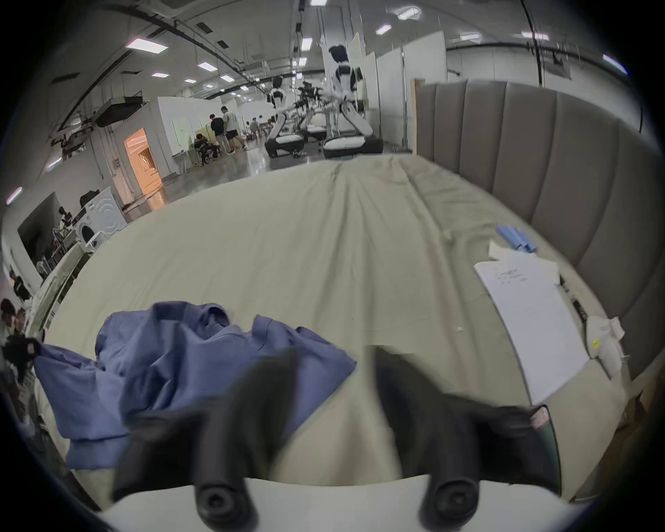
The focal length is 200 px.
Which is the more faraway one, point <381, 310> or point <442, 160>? Point <442, 160> is deeper.
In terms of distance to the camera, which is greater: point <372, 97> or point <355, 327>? I'd go with point <372, 97>.
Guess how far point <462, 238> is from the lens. I'd estimate 29.3 centimeters.
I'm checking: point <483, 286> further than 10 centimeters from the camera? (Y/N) Y
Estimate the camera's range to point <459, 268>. Estimated at 24.8 centimeters.
